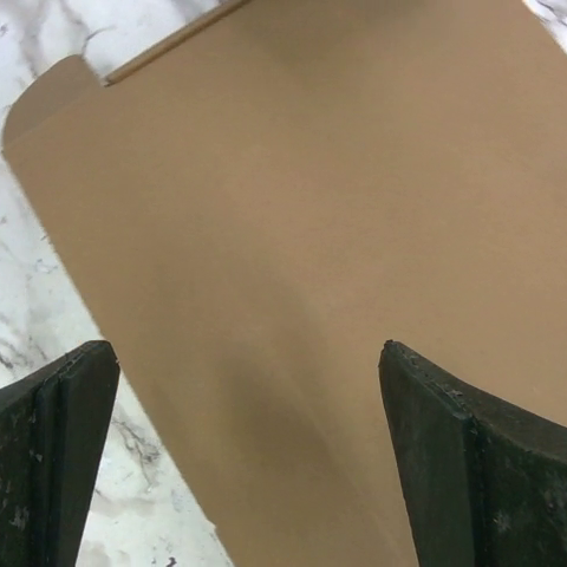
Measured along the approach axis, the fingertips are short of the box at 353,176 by 10 cm.
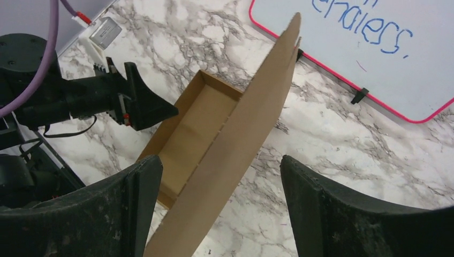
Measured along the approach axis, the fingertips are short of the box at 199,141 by 22 cm.
